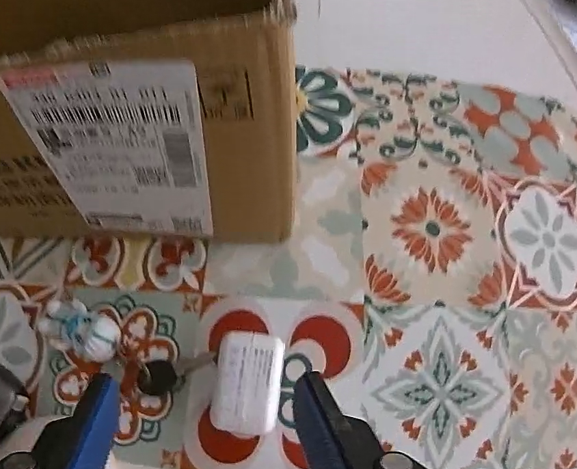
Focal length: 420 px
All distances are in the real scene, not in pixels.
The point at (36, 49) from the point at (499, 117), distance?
36.4 centimetres
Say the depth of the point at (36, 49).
26.1 centimetres
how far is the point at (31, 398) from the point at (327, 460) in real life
20.2 centimetres
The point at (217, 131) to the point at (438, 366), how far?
16.8 centimetres
